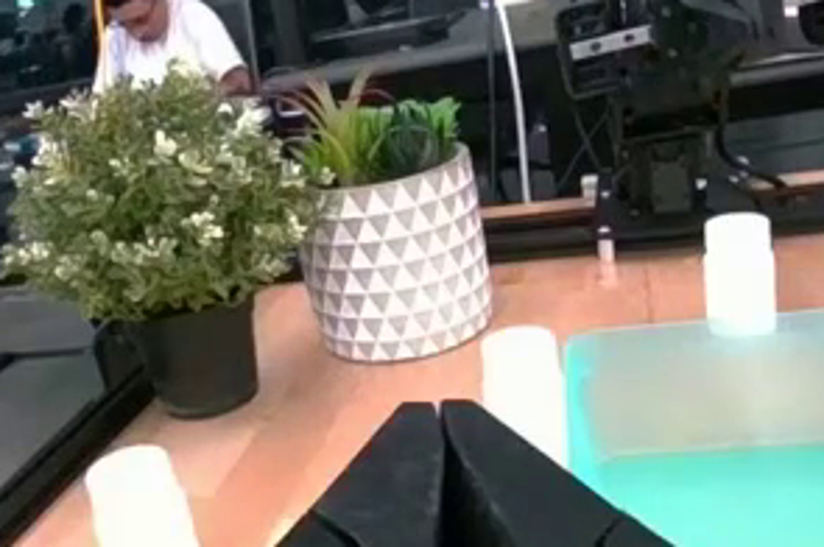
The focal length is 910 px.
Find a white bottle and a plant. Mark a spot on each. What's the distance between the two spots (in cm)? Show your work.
White bottle: at (736, 233), depth ~ 54.2 cm
Plant: at (166, 205), depth ~ 51.2 cm
Offset across the image ~ 33.6 cm
Depth offset = 54.2 - 51.2 = 3.0 cm
Total distance = sqrt(offset across the image**2 + depth offset**2) = sqrt(33.6**2 + 3.0**2) = 33.7 cm
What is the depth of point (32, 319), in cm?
390.8
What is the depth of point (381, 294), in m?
0.610
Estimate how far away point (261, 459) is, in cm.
53.4
